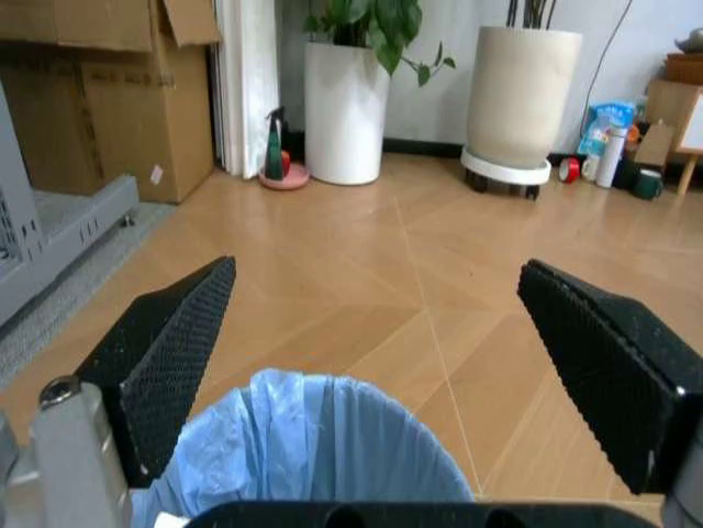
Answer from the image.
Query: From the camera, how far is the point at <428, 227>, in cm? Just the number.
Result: 125.9
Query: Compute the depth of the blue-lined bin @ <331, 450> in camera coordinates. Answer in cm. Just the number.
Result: 33.0
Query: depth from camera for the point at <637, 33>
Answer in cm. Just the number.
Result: 180.6
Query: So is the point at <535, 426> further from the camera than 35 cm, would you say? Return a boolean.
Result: true
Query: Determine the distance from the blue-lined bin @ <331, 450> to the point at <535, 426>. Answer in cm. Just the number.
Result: 47.8
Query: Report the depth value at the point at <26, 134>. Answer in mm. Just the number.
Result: 1142
